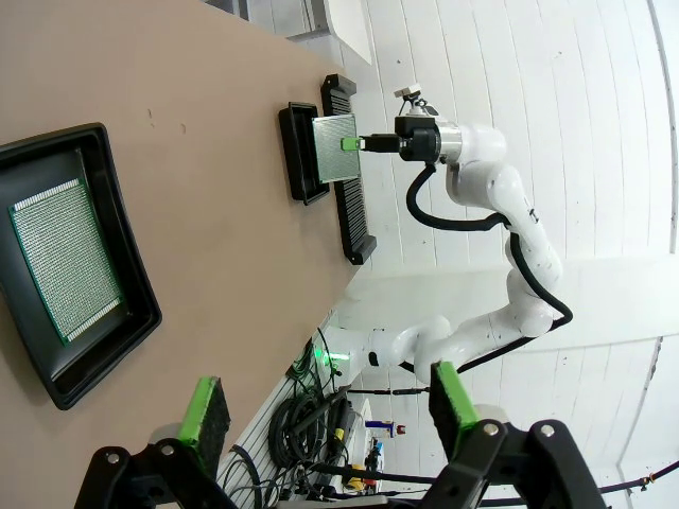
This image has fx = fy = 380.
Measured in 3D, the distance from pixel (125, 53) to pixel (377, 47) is 73.8 inches.
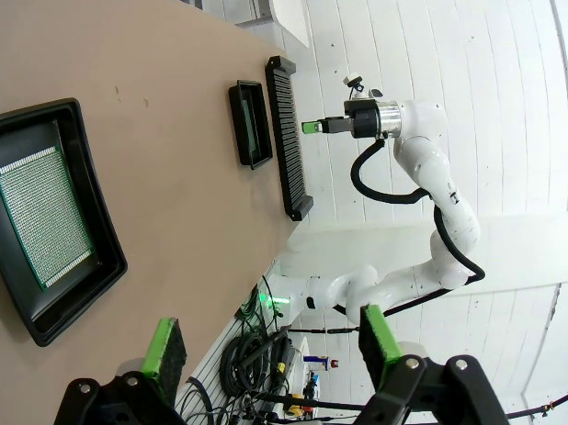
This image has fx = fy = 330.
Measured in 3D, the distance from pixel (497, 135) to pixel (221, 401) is 80.2 inches.
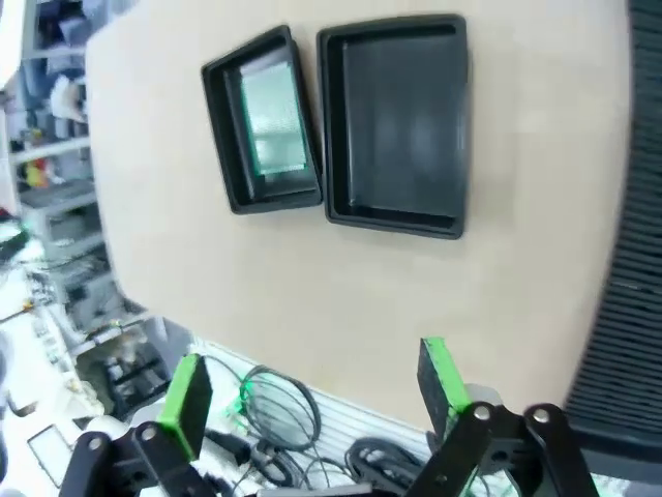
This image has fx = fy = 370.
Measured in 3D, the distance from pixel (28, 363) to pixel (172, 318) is 75.2 inches.
